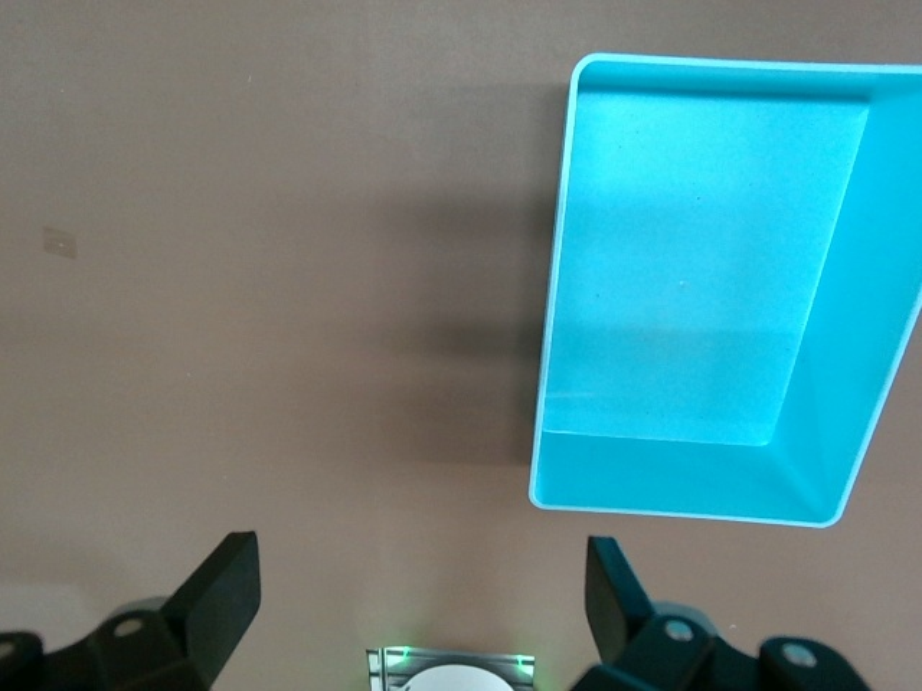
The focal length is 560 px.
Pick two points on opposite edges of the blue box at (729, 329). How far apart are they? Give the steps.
True span ≈ 32.6 cm
Endpoints: (717, 518), (748, 62)
Span in pixels = √((748 - 717)² + (518 - 62)²) = 457 px
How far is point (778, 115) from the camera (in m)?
0.41
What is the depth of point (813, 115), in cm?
41.2
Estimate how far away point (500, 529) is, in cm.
57.3
